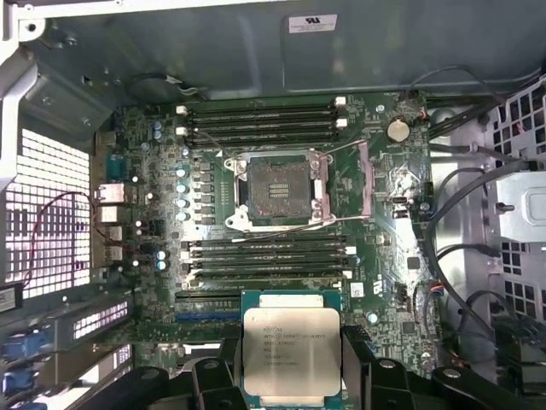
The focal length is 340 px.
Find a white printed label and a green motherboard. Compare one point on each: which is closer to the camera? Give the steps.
White printed label: at (308, 23), depth ≈ 21.8 cm
Green motherboard: at (296, 192), depth ≈ 31.8 cm
Depths: 21.8 < 31.8
Closer to the camera: white printed label
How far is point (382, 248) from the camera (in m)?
0.32
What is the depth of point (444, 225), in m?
0.33
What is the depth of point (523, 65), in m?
0.28
